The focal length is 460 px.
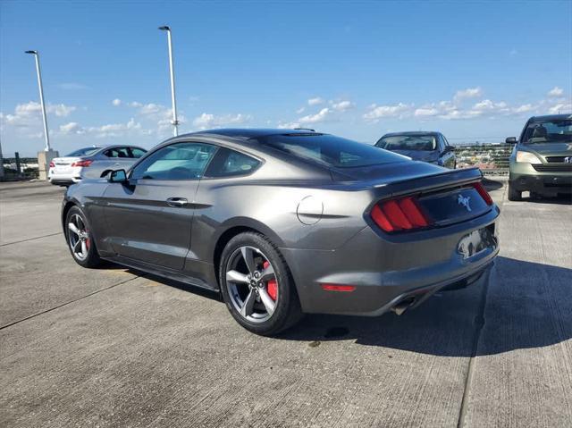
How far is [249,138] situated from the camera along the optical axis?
3572mm

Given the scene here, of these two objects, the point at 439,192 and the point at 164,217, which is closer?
the point at 439,192

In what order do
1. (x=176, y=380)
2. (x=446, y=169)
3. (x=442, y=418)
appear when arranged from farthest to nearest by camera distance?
(x=446, y=169) → (x=176, y=380) → (x=442, y=418)

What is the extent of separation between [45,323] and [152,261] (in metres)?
0.93

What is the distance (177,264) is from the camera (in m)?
3.71

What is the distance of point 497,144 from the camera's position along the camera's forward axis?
1828cm

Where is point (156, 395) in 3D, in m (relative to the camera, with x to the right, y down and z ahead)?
(-0.70, 0.98, 2.49)

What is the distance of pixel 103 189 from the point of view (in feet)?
15.1

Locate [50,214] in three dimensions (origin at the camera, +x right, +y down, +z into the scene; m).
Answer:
(-4.97, 0.00, 9.73)

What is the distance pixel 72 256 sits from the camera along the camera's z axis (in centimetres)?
546

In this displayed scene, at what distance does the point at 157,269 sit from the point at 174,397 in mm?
1659

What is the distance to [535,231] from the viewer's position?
20.8 ft

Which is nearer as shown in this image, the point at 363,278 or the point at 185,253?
the point at 363,278

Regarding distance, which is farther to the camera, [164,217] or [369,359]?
[164,217]

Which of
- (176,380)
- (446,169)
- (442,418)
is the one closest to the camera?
(442,418)

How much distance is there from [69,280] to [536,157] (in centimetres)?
803

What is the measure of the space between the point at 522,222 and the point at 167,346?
19.5 ft

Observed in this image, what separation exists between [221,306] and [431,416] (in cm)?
203

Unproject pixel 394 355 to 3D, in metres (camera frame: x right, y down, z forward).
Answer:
(0.68, 0.88, 2.87)

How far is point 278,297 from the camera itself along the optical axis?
2988 millimetres

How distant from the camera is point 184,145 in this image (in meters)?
3.94

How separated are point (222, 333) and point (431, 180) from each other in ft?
5.80

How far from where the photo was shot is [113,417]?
2.30m
